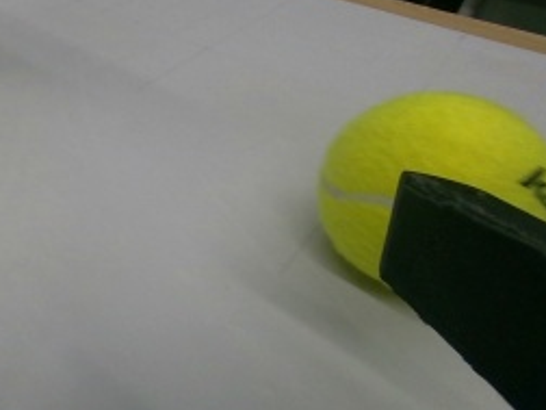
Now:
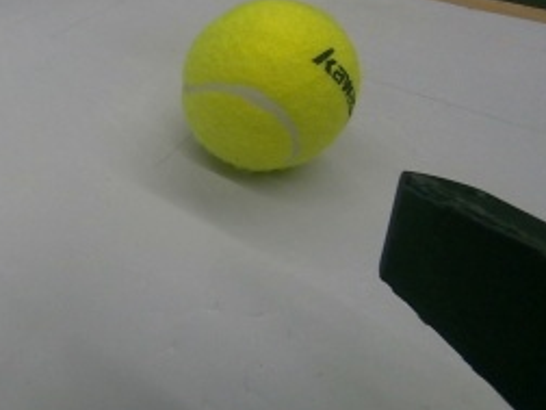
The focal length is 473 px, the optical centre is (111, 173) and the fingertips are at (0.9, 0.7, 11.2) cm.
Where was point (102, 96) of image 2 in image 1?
[206, 172]
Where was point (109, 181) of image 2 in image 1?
[228, 289]
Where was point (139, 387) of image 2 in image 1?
out of view
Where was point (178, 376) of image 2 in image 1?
out of view
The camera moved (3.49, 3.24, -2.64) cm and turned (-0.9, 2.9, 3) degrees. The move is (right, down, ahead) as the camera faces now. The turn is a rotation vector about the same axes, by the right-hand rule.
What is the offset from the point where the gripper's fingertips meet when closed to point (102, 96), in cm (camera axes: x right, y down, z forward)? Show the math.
In image 1: (206, 172)
Lens distortion: small
With the camera's turn undone = (206, 172) rotated by (0.9, -2.9, -3) degrees = (181, 160)
Shift in x = 181 − 102 = 79 px
Pixels from centre = 181 − 111 = 70 px
Depth = (focal length × move right − pixels from centre × move ahead) ÷ shift = (473 × 3.49 − 70 × (-2.64)) ÷ 79 = (1650.77 − (-184.8)) ÷ 79 = 1835.57 ÷ 79 = 23.2 cm
Right of the camera = (x − centre x) × depth ÷ focal length = (102 − 111) × 23.2 ÷ 473 = -0.4 cm
Down from the camera = (y − centre y) × depth ÷ focal length = (96 − 173) × 23.2 ÷ 473 = -3.8 cm
From the fingertips = (right, down, depth) − fingertips = (-0.4, -3.8, 23.2) − (0.9, 0.7, 11.2) = (-1.3, -4.5, 12.0) cm
Is that point where the fingertips would close? no
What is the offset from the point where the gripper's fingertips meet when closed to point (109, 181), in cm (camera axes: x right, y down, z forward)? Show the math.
In image 1: (228, 289)
Lens distortion: small
With the camera's turn undone = (228, 289) rotated by (0.9, -2.9, -3) degrees = (208, 274)
Shift in x = 208 − 109 = 99 px
Pixels from centre = 208 − 111 = 97 px
Depth = (focal length × move right − pixels from centre × move ahead) ÷ shift = (473 × 3.49 − 97 × (-2.64)) ÷ 99 = (1650.77 − (-256.08)) ÷ 99 = 1906.85 ÷ 99 = 19.3 cm
Right of the camera = (x − centre x) × depth ÷ focal length = (109 − 111) × 19.3 ÷ 473 = -0.1 cm
Down from the camera = (y − centre y) × depth ÷ focal length = (181 − 173) × 19.3 ÷ 473 = 0.3 cm
From the fingertips = (right, down, depth) − fingertips = (-0.1, 0.3, 19.3) − (0.9, 0.7, 11.2) = (-1.0, -0.4, 8.1) cm
Is that point where the fingertips would close? no
